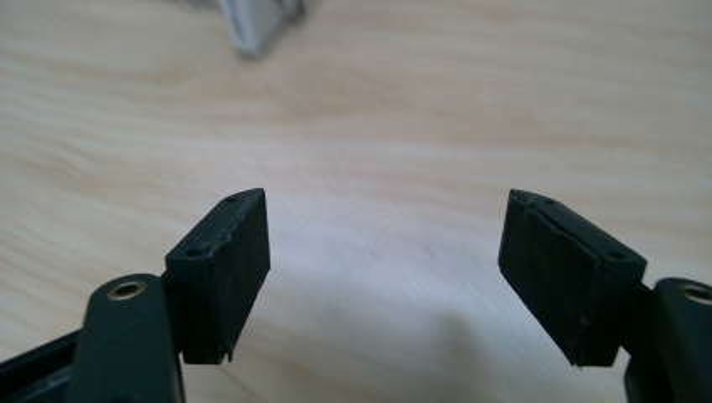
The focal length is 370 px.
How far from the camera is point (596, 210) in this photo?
14.4 centimetres

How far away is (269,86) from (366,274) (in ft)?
0.370

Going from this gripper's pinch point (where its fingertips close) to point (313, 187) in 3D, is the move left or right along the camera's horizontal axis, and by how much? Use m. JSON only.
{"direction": "left", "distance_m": 0.026}

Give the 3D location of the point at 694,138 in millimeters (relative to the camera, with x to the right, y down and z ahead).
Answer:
(154, -29, 165)

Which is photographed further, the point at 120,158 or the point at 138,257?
the point at 120,158

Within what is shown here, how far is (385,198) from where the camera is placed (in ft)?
0.484

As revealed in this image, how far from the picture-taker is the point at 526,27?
21.4cm

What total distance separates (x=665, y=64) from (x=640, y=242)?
0.400 feet

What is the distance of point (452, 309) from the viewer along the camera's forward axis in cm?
12.3

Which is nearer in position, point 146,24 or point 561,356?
point 561,356

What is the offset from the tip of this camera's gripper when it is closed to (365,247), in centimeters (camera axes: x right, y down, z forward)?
(-0.5, 1.1, 2.3)

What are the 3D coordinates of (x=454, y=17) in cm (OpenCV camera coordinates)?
(6.0, -11.2, 22.0)

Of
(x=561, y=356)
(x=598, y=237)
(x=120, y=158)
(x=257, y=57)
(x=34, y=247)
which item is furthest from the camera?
(x=257, y=57)

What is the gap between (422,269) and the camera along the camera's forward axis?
5.15 inches

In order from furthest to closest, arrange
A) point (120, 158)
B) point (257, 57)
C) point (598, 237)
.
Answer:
point (257, 57), point (120, 158), point (598, 237)

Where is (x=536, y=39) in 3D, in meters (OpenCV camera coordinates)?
(0.104, -0.093, 0.208)

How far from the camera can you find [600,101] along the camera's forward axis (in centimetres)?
17.9

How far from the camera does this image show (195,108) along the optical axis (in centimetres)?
17.8

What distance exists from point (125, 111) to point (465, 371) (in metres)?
0.187

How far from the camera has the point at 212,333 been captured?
6.9cm

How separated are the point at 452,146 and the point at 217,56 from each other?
5.41 inches

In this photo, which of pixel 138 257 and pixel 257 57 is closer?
pixel 138 257

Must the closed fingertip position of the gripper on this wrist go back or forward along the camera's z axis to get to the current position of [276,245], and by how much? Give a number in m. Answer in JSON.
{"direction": "forward", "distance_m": 0.024}

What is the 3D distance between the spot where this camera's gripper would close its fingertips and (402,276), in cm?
2.8

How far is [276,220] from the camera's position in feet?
0.467

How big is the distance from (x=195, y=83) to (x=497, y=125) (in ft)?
0.500
